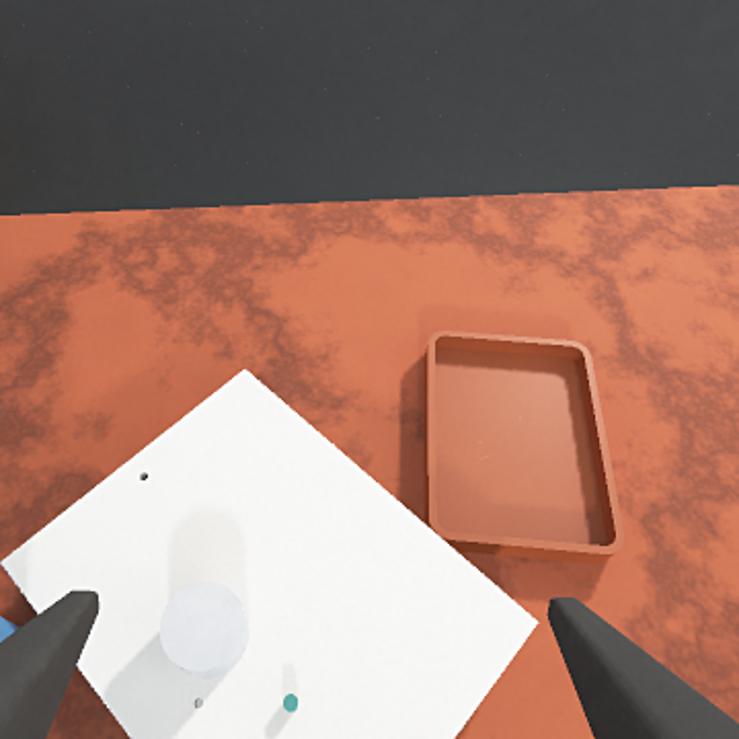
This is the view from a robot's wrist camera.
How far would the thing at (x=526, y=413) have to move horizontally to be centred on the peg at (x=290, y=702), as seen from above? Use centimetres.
21.0
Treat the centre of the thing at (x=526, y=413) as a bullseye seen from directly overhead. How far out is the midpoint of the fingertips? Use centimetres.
20.2
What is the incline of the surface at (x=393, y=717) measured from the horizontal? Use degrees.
0
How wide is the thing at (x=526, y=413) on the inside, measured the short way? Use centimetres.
10.3
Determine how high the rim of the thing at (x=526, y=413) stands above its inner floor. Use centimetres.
1.4
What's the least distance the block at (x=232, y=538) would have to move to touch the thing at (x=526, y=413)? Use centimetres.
1.2
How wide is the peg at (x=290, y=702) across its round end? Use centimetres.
0.7
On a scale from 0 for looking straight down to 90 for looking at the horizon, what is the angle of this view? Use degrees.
34
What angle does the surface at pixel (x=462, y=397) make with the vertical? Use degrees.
90
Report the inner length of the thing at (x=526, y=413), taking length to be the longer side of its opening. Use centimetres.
14.3
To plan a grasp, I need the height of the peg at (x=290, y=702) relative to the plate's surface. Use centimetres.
0.7
